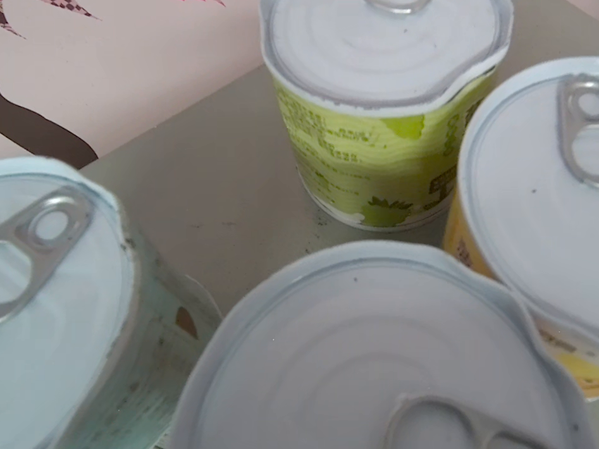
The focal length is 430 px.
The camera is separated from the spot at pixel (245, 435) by 3 inches.
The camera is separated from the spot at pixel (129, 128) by 19 inches.
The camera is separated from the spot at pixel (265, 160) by 7 inches.
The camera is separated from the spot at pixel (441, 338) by 3 inches.
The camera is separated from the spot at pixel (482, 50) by 4 inches.
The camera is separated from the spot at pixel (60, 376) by 4 inches.
